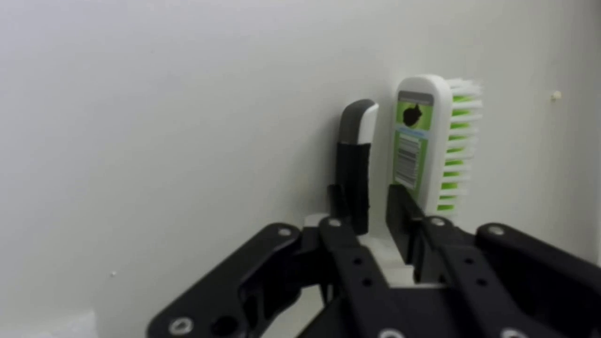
- Work out how far the dark bar near (353,169) is from the camera's viewpoint. Give it in inches. No need to be exact.
- Approximately 7 inches.
- Work out how far the spot at (573,85) is from the camera's viewpoint. Give it in inches. No need to be exact.
- Approximately 12 inches.
- When you look at this picture and think about how far things are from the camera, which would you say is nearer, the spot at (273,58) or the spot at (250,291)?
- The spot at (250,291).
- Estimate the distance that separates the spot at (444,251) and the dark bar near (353,169). Give it in inches. No need to be exact.
- Approximately 3 inches.
